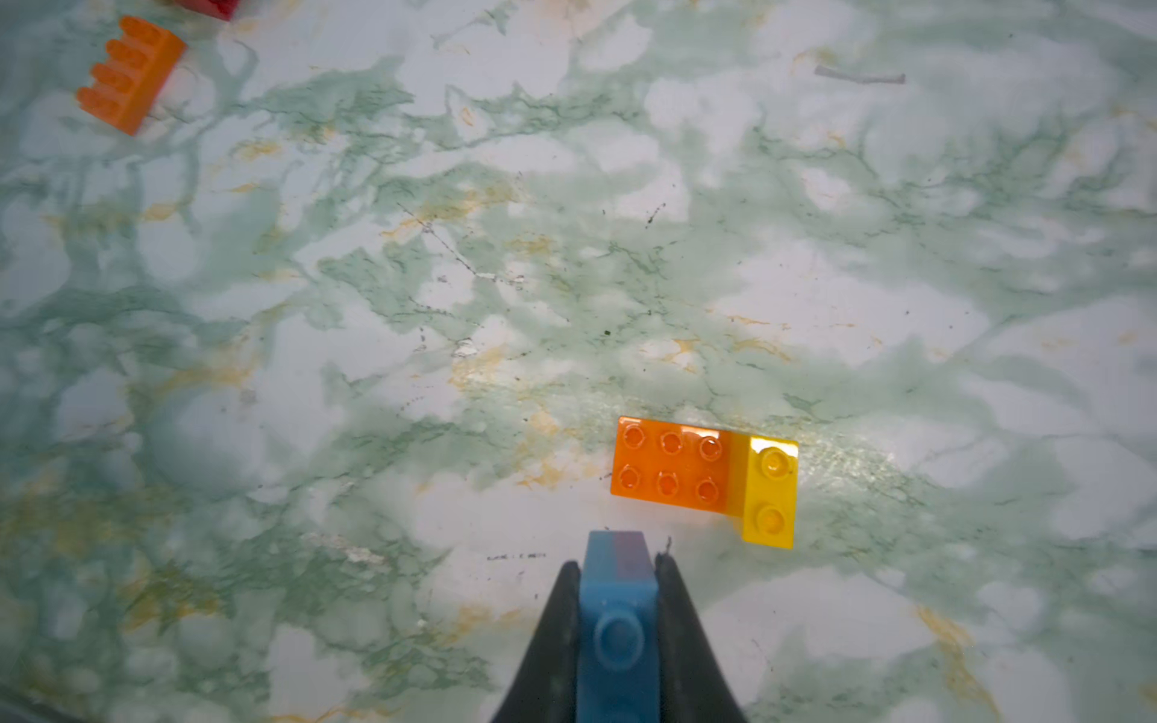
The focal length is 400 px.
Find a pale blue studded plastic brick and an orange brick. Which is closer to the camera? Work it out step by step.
Pale blue studded plastic brick: at (616, 585), depth ≈ 7.7 cm
Orange brick: at (146, 51), depth ≈ 24.8 cm
Depths: 7.7 < 24.8
Answer: pale blue studded plastic brick
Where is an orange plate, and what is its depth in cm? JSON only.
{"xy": [672, 468], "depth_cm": 17.3}
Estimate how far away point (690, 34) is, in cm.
21.6
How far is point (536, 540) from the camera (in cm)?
18.5
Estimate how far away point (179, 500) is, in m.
0.211
